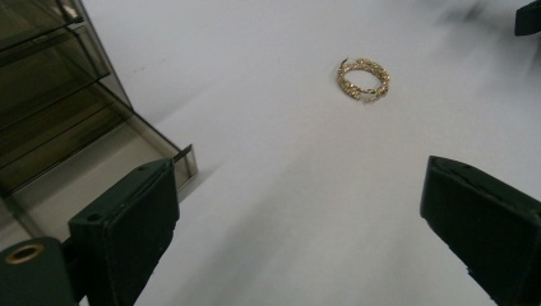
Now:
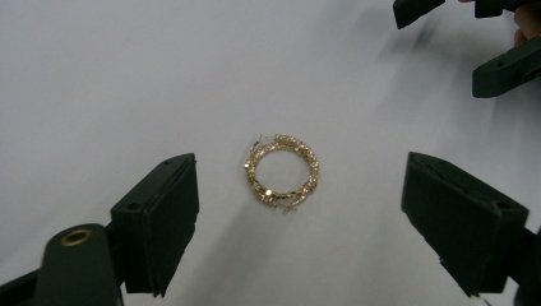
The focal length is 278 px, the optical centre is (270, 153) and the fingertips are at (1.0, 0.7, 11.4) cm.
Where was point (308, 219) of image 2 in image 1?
[382, 109]
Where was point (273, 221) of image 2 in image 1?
[357, 108]
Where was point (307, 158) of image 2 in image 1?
[380, 75]
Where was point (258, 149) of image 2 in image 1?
[345, 66]
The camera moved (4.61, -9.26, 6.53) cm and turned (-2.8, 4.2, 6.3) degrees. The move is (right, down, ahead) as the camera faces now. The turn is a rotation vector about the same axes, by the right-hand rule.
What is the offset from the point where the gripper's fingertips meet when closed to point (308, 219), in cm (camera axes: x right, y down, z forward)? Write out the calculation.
Match in image 1: (382, 109)
Lens distortion: small
Without the rotation = (382, 109) rotated by (2.8, -4.2, -6.3) degrees = (354, 86)
Shift in y = 86 − 219 = -133 px
Pixels from centre = 86 − 153 = -67 px
Depth = (focal length × move down − pixels from centre × move ahead) ÷ shift = (278 × (-9.26) − (-67) × 6.53) ÷ (-133) = (-2574.28 − (-437.51)) ÷ (-133) = -2136.77 ÷ (-133) = 16.1 cm
Right of the camera = (x − centre x) × depth ÷ focal length = (308 − 270) × 16.1 ÷ 278 = 2.2 cm
Down from the camera = (y − centre y) × depth ÷ focal length = (219 − 153) × 16.1 ÷ 278 = 3.8 cm
From the fingertips = (right, down, depth) − fingertips = (2.2, 3.8, 16.1) − (1.0, 0.7, 11.4) = (1.2, 3.1, 4.7) cm
Is that point where the fingertips would close? no
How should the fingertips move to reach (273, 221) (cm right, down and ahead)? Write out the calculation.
Match in image 1: (357, 108)
Lens distortion: small
Without the rotation = (357, 108) rotated by (2.8, -4.2, -6.3) degrees = (330, 87)
Shift in y = 87 − 221 = -134 px
Pixels from centre = 87 − 153 = -66 px
Depth = (focal length × move down − pixels from centre × move ahead) ÷ shift = (278 × (-9.26) − (-66) × 6.53) ÷ (-134) = (-2574.28 − (-430.98)) ÷ (-134) = -2143.3 ÷ (-134) = 16.0 cm
Right of the camera = (x − centre x) × depth ÷ focal length = (273 − 270) × 16.0 ÷ 278 = 0.2 cm
Down from the camera = (y − centre y) × depth ÷ focal length = (221 − 153) × 16.0 ÷ 278 = 3.9 cm
From the fingertips = (right, down, depth) − fingertips = (0.2, 3.9, 16.0) − (1.0, 0.7, 11.4) = (-0.8, 3.2, 4.6) cm
Is that point where the fingertips would close? no
